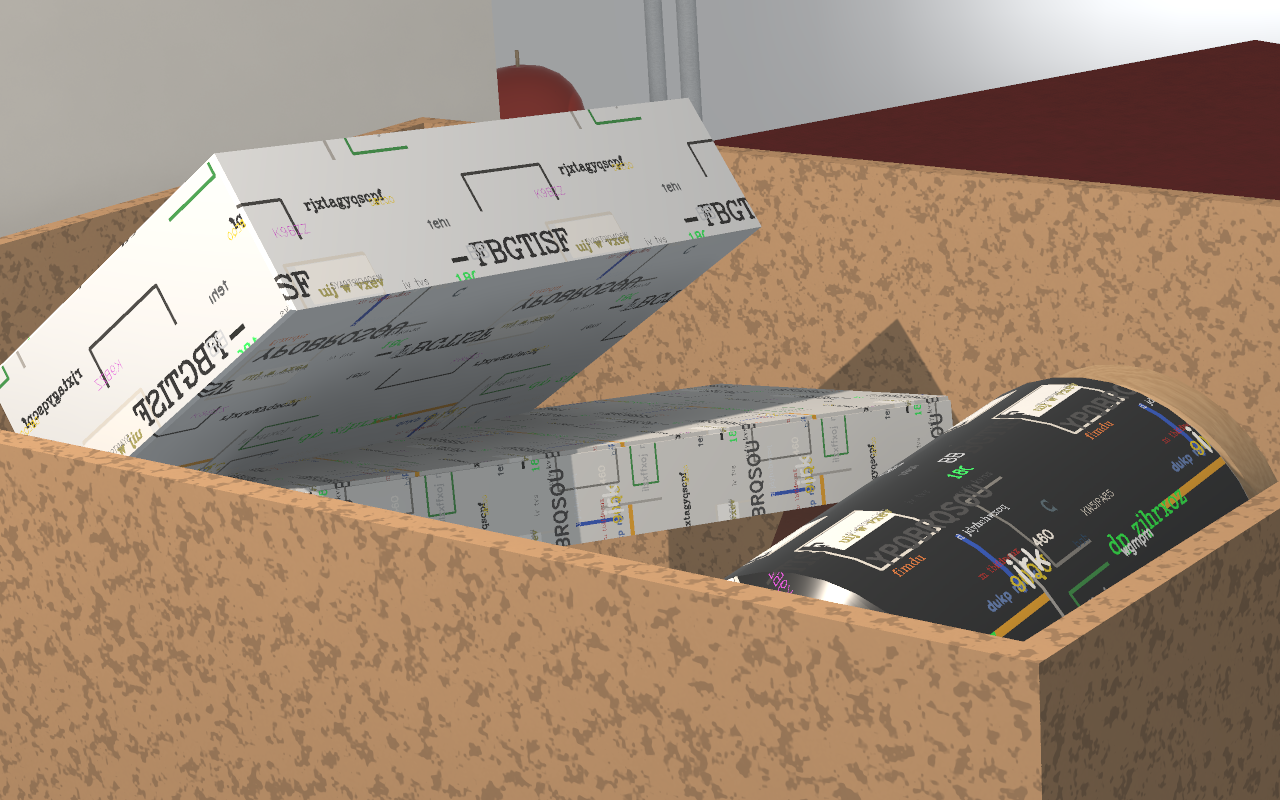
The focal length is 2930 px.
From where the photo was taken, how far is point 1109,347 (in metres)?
0.784

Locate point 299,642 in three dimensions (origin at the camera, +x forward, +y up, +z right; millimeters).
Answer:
(570, -47, -66)

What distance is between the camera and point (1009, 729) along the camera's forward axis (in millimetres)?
469

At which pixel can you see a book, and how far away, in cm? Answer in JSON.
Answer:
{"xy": [631, 461], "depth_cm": 68.6}

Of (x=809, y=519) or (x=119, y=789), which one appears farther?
(x=809, y=519)

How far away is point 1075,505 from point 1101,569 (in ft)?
0.052

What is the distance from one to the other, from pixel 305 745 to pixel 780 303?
30.7 cm

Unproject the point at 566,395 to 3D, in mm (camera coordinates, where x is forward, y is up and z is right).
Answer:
(910, 1, -23)

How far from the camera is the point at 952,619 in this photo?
563 mm

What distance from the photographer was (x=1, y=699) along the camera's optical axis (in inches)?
25.01

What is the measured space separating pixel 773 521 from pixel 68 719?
11.77 inches

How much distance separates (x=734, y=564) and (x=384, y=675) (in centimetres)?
33.8

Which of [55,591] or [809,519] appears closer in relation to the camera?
[55,591]

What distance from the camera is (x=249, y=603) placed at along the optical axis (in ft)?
1.890

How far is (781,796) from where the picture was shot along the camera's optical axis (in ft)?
1.650

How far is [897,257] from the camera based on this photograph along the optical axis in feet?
2.687

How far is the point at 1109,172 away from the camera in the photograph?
18.365 feet

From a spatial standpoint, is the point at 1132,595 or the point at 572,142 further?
the point at 572,142
